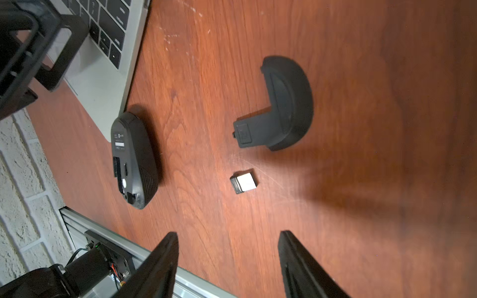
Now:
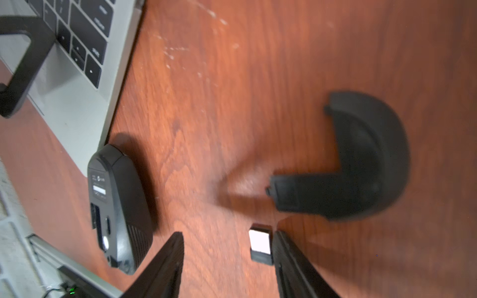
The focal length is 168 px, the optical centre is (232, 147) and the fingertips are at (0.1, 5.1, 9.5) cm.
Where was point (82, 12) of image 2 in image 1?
[108, 12]
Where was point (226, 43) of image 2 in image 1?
[203, 29]
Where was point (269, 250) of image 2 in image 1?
[238, 181]
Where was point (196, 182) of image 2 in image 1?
[188, 136]
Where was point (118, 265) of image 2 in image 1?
[133, 202]
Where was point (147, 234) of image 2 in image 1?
[154, 179]
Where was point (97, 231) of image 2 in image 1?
[118, 177]
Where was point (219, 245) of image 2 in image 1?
[205, 185]
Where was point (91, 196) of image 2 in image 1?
[113, 151]
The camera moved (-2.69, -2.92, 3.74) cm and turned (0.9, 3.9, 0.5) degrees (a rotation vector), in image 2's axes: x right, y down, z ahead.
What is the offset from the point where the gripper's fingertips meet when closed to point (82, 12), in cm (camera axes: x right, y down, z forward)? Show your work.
Match in image 1: (108, 12)
Lens distortion: small
With the camera's turn undone = (108, 12) rotated by (-0.9, -3.9, -0.5) degrees = (90, 10)
Shift in x = 90 - 82 = 8 px, too small to triangulate
Depth by eye ≈ 11.9 cm
Right of the camera ≈ -10.7 cm
Down from the camera ≈ -9.0 cm
From the fingertips = (right, down, depth) - fingertips = (-10.7, -9.0, 11.9) - (0.1, 5.1, 9.5) = (-10.8, -14.1, 2.4) cm
Between the fingers? no
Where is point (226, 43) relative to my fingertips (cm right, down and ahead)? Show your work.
Match in image 1: (203, 29)
Lens distortion: small
With the camera's turn undone = (203, 29) rotated by (-0.9, -3.9, -0.5) degrees = (190, 32)
Shift in x = 190 - 226 = -36 px
Pixels from centre = 190 - 232 = -42 px
Depth = (focal length · move right - pixels from centre · move ahead) / shift = (168 · (-2.69) - (-42) · 3.74) / (-36) = (-451.92 - (-157.08)) / (-36) = -294.84 / (-36) = 8.2 cm
Right of the camera ≈ -0.3 cm
Down from the camera ≈ -4.7 cm
From the fingertips = (right, down, depth) - fingertips = (-0.3, -4.7, 8.2) - (0.1, 5.1, 9.5) = (-0.4, -9.8, -1.3) cm
Between the fingers? no
